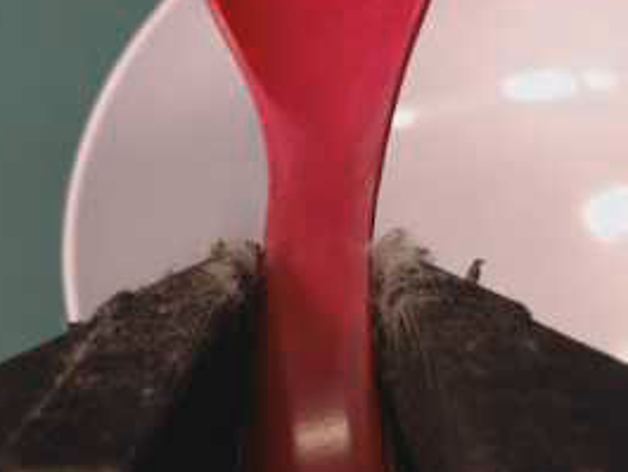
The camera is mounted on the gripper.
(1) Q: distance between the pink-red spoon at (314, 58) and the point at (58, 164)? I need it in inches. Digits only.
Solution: 9
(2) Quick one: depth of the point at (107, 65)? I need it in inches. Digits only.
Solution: 16
